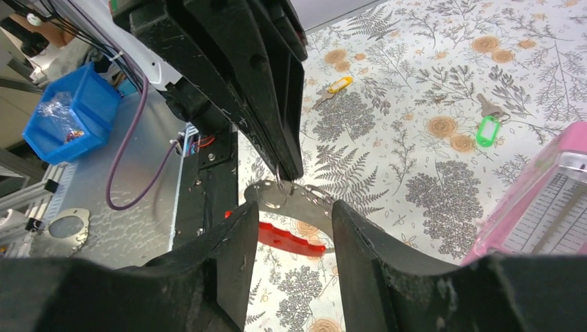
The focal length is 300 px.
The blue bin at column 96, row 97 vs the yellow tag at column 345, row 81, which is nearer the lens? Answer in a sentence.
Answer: Looking at the blue bin at column 96, row 97 and the yellow tag at column 345, row 81, what sits nearer the lens is the yellow tag.
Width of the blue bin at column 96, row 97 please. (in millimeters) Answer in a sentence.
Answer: The estimated width of the blue bin at column 96, row 97 is 246 mm.
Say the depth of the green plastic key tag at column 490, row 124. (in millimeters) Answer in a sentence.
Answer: In camera coordinates, the green plastic key tag at column 490, row 124 has a depth of 402 mm.
